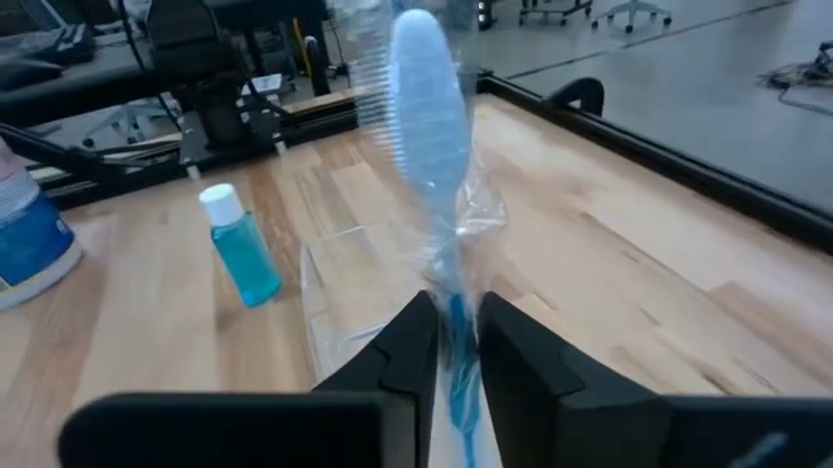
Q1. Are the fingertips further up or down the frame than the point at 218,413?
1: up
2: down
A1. 1

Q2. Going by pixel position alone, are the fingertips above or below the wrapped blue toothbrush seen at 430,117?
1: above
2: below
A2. 2

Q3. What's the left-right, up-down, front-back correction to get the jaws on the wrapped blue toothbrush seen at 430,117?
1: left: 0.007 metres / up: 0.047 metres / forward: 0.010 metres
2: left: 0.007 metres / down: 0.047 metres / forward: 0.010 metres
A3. 1

